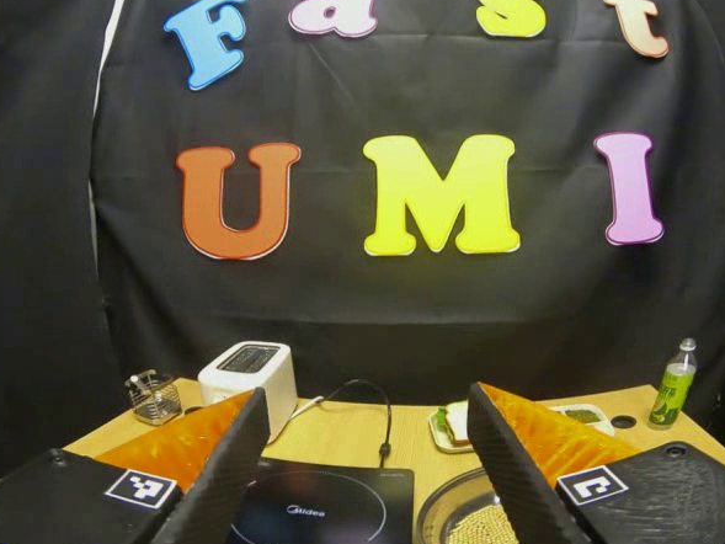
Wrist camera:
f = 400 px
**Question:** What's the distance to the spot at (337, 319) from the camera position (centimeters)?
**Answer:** 84.7 centimeters.

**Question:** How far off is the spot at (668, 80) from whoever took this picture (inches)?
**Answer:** 26.8 inches.

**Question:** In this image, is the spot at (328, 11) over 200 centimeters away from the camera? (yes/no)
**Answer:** No.

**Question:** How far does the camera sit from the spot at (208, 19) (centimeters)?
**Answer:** 77.4 centimeters.

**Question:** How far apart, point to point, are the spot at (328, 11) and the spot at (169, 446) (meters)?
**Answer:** 1.033 meters.

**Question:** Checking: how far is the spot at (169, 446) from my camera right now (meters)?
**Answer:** 0.100 meters.

